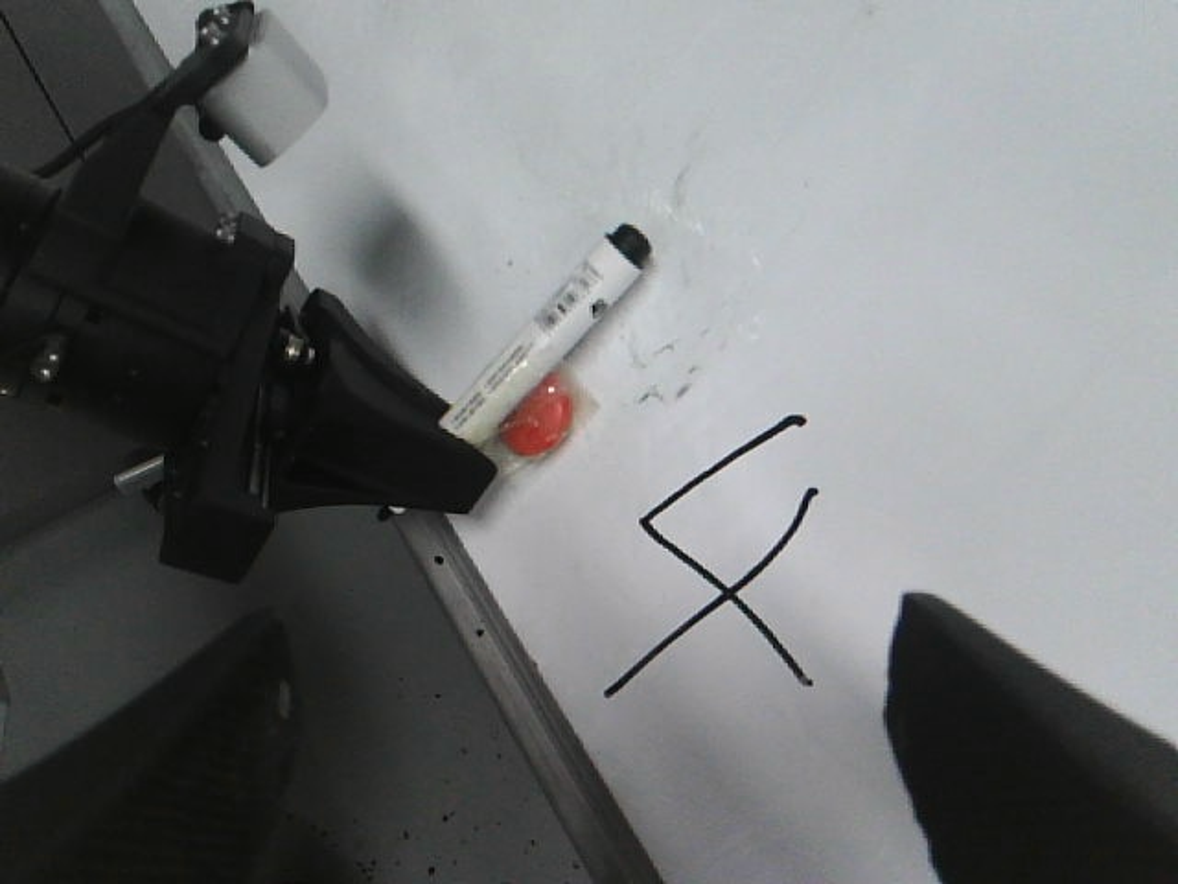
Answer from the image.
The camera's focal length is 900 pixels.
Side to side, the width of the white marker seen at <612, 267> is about 1.5 centimeters.
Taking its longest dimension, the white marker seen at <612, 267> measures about 8.8 centimeters.
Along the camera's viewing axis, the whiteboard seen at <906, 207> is 24.0 centimeters out.
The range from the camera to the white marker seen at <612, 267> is 27.5 centimeters.
